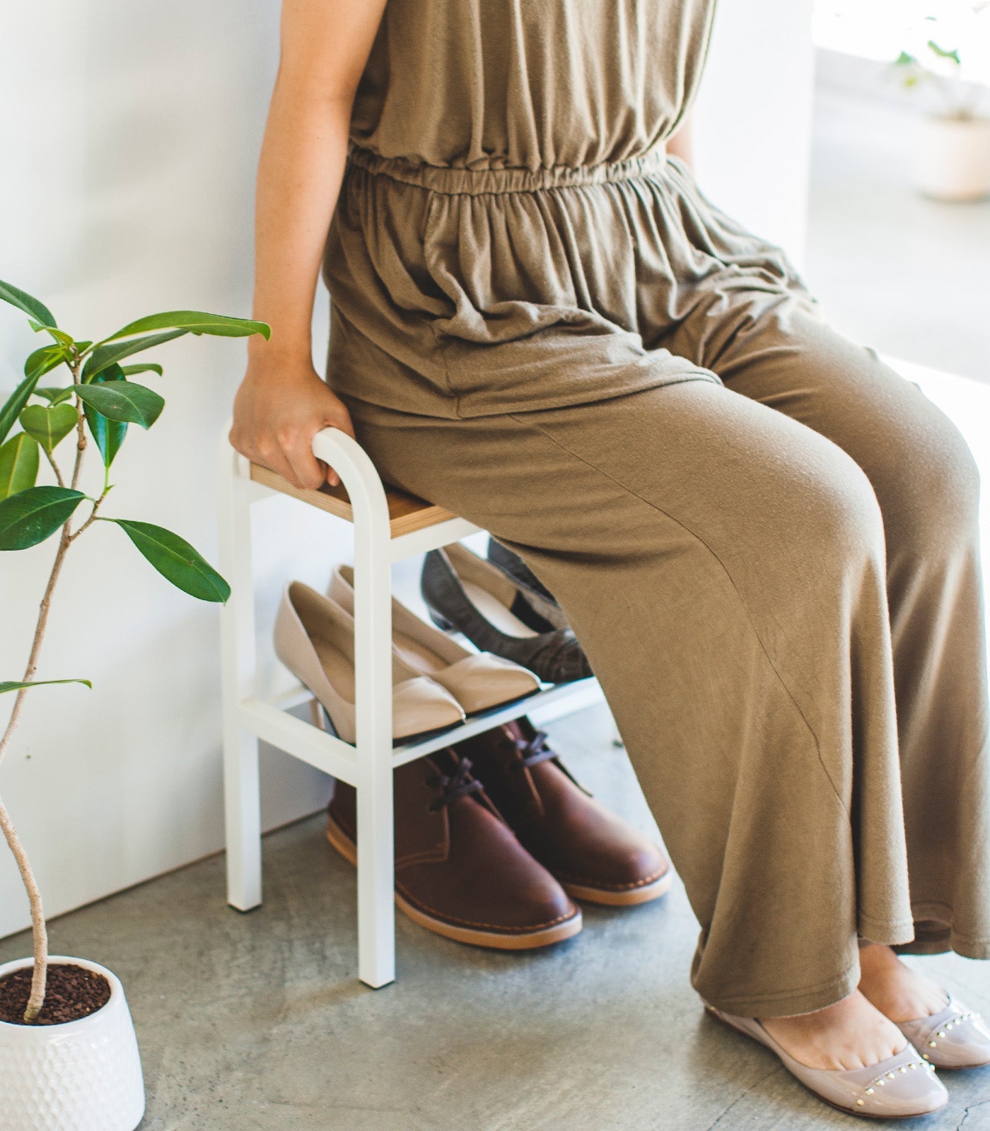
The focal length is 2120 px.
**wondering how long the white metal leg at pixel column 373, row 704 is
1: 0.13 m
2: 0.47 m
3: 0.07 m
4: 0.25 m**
2: 0.47 m

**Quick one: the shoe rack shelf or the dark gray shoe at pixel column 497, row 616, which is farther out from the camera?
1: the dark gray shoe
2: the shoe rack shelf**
1: the dark gray shoe

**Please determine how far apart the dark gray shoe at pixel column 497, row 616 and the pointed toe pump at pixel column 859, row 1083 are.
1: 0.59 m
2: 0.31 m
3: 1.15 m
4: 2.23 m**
1: 0.59 m

